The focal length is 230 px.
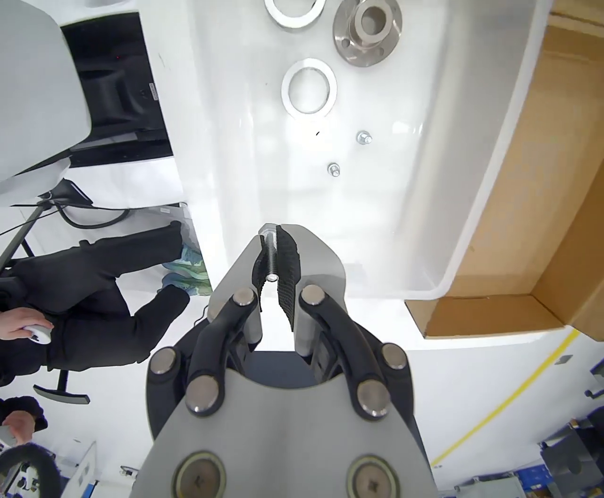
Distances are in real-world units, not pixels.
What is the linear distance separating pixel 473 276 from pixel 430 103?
0.246m

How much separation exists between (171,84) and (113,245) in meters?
0.732

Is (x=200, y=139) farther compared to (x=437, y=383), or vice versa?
(x=437, y=383)

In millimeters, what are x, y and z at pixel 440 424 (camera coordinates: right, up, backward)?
(1643, -1957, -2293)

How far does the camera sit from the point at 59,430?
3.037 metres

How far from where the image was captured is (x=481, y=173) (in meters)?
0.151

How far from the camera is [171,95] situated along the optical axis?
0.211 m

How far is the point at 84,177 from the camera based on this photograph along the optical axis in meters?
0.596

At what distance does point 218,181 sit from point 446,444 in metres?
4.078

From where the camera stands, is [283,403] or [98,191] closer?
[283,403]

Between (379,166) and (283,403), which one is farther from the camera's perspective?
(379,166)

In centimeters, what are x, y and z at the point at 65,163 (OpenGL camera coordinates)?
(-31.2, 11.2, -30.0)

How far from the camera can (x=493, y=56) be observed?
134 mm

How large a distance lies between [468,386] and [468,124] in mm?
2590

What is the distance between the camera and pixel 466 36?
169mm

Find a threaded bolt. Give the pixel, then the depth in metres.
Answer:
(269,245), 0.126 metres

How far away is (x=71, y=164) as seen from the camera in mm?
579

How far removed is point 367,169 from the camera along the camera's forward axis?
0.239 metres
